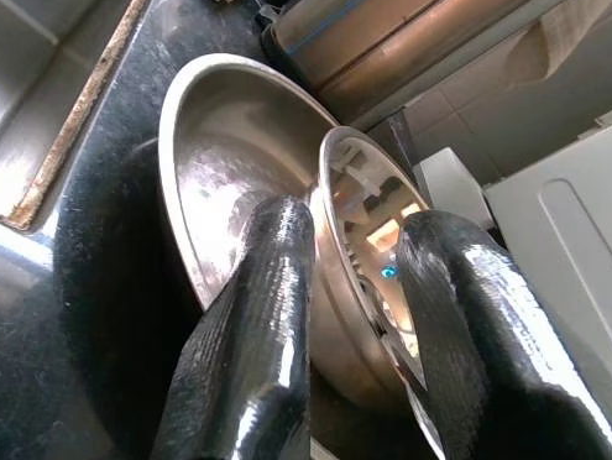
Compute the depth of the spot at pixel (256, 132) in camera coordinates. Approx. 249 mm
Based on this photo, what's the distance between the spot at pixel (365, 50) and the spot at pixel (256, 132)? Approx. 153 mm
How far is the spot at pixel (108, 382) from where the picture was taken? Approx. 126 mm
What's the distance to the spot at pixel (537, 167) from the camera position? Approx. 536 mm
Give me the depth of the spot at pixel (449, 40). Approx. 352 mm
